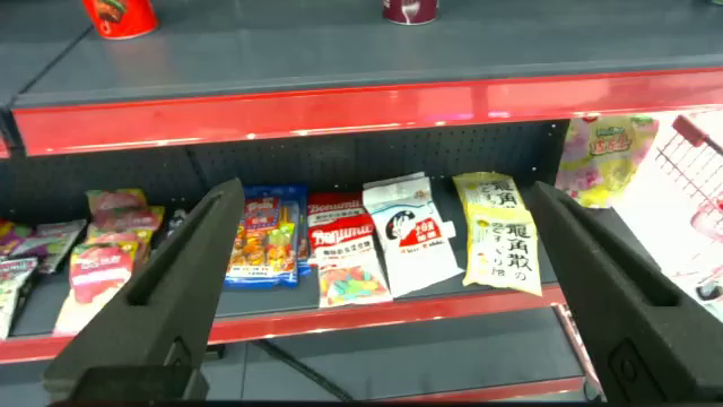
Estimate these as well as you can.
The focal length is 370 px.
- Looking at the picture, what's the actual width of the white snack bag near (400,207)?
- 12.2 cm.
